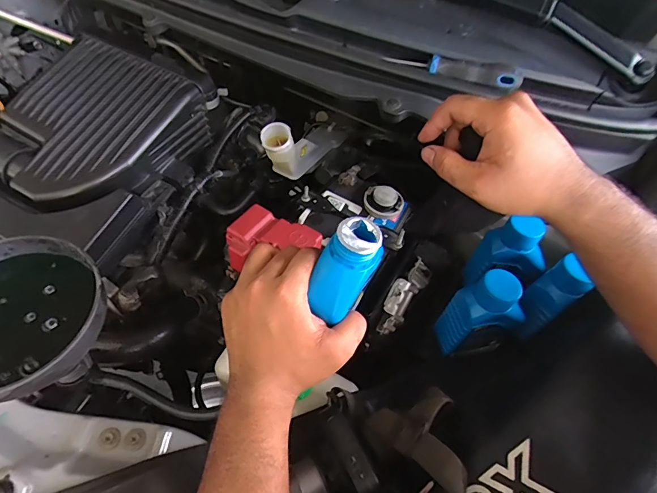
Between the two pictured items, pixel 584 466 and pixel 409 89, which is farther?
pixel 409 89

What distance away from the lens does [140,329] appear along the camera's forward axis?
66.4cm

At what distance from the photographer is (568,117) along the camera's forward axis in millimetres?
439

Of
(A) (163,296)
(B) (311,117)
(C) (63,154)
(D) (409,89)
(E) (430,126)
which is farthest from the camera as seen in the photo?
(B) (311,117)

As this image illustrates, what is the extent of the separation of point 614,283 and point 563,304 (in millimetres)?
132

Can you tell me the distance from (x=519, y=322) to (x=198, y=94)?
1.659 ft

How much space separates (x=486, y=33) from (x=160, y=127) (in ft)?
1.416

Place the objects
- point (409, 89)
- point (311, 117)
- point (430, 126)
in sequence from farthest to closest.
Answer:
point (311, 117), point (409, 89), point (430, 126)

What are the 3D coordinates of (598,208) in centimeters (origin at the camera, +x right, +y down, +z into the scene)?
(20.1, -2.8, 29.7)

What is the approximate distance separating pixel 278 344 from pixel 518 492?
217 millimetres

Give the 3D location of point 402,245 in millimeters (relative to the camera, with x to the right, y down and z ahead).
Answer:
(96, -1, 515)

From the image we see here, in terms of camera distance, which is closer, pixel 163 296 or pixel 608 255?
pixel 608 255

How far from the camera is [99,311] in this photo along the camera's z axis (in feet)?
1.047

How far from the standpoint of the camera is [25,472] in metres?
0.347

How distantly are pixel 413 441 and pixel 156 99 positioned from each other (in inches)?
20.69

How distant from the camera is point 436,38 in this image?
445 mm

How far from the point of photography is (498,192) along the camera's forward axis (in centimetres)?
30.8

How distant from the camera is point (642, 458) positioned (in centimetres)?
31.0

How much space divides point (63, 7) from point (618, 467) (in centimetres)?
122.7

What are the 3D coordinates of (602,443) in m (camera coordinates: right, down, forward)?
(0.219, 0.158, 0.318)

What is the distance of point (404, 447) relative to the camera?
0.333 meters

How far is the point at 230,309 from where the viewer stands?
32.4 centimetres

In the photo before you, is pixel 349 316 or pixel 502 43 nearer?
pixel 349 316
